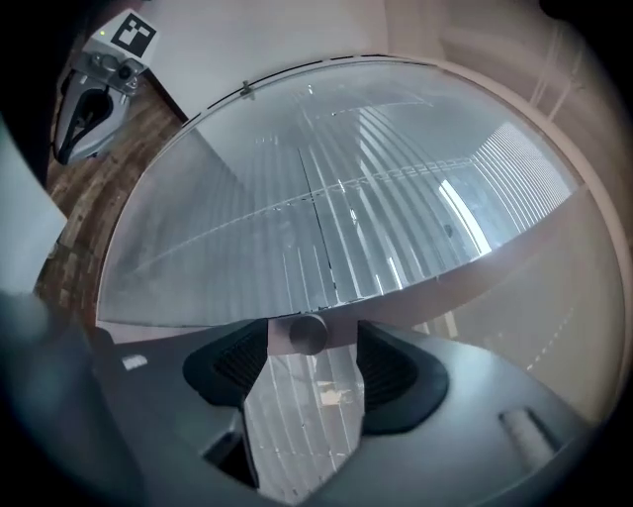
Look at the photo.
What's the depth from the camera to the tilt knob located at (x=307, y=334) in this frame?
4.1 in.
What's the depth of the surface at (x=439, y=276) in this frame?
4.5 in.
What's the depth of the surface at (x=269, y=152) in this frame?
10.8 in.
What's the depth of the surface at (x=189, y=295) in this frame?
7.8 in.
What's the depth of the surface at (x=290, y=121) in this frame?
12.1 in.
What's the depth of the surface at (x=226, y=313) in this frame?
6.8 in.
